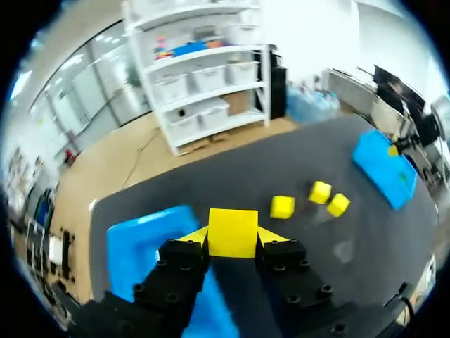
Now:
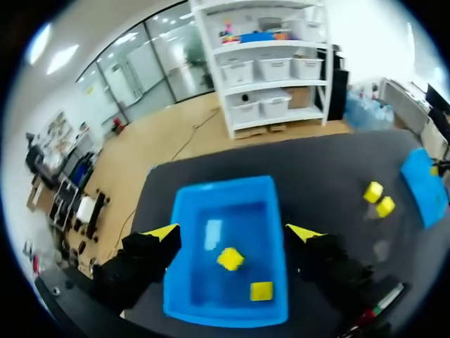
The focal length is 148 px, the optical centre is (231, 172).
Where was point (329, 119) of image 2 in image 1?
[272, 118]
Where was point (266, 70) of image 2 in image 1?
[200, 81]
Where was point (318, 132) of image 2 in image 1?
[263, 134]
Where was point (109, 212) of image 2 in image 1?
[76, 250]
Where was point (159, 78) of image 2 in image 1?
[103, 102]
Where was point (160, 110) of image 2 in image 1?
[107, 136]
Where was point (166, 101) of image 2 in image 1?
[111, 125]
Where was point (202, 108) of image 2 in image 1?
[145, 129]
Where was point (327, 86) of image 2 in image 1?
[265, 86]
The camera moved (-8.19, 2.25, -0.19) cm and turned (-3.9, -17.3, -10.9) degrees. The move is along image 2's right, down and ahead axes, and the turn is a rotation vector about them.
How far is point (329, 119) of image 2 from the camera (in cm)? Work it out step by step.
Same point in image 1: (272, 118)
Lens distortion: too large to triangulate
Depth: about 143.6 cm
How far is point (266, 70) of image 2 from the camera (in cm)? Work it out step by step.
Same point in image 1: (200, 81)
Lens distortion: too large to triangulate
Depth: about 105.0 cm
